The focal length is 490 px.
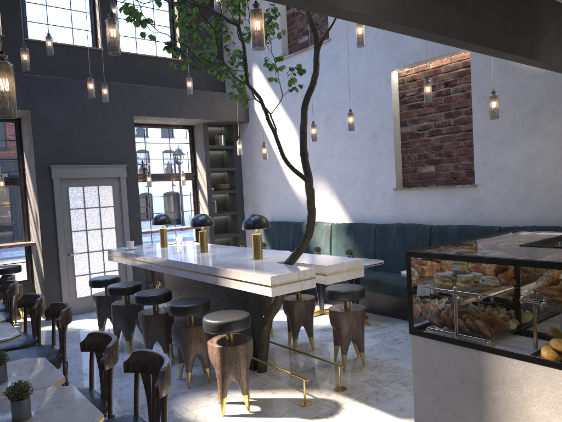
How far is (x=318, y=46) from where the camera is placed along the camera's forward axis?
3943mm

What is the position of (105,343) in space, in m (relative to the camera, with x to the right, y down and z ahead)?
(-1.07, 0.78, 2.98)

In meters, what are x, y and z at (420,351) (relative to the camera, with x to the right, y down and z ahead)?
(0.74, 0.72, 2.59)

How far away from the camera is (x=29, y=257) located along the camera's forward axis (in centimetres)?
753

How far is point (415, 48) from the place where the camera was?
6.21 m

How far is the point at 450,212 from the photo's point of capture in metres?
5.98

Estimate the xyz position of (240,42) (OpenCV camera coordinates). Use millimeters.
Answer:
(-775, -3285, 9222)

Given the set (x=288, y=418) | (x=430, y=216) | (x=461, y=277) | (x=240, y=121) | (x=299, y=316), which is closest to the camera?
(x=461, y=277)

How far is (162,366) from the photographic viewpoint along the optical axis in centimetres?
235

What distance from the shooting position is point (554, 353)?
2.05m

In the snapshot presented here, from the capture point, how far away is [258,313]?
458 centimetres

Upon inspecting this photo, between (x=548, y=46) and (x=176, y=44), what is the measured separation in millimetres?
7097

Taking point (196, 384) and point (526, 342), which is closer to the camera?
point (526, 342)

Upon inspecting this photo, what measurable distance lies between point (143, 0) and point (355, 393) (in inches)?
313

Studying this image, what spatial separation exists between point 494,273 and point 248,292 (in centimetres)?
266

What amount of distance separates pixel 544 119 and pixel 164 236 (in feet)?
14.6

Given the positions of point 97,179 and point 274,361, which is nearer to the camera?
point 274,361

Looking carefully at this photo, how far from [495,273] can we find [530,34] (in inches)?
84.6

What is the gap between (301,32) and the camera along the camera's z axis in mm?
8076

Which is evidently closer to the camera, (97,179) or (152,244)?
(152,244)

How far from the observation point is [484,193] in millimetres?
5622

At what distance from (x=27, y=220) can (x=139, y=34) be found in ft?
12.6

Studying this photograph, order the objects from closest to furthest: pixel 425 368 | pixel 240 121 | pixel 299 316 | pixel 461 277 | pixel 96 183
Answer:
1. pixel 461 277
2. pixel 425 368
3. pixel 299 316
4. pixel 96 183
5. pixel 240 121
